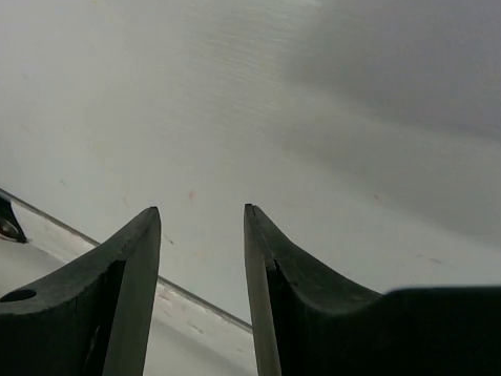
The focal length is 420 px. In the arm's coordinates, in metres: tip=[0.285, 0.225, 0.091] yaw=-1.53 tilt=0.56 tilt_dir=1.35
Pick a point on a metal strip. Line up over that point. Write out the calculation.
Metal strip: pixel (193, 310)
Where the gripper would land: (277, 120)
Offset right in the picture ≈ -0.063 m
Offset up in the picture ≈ -0.243 m
Picture right, in the arm's axes = (cos(yaw), sin(yaw)) = (cos(-1.53), sin(-1.53)) = (0.041, -0.999)
Picture up, in the arm's axes = (-sin(yaw), cos(yaw)) = (0.999, 0.041)
Move = offset right * picture right + offset up * picture up = -0.063 * (0.041, -0.999) + (-0.243) * (0.999, 0.041) = (-0.245, 0.053) m
Goal = tip + move = (0.285, 0.225) + (-0.245, 0.053) = (0.040, 0.278) m
Distance to move = sqrt((-0.245)^2 + 0.053^2) = 0.251 m
Lined up before the move (within 0.02 m)? 0.251 >= 0.02, so no
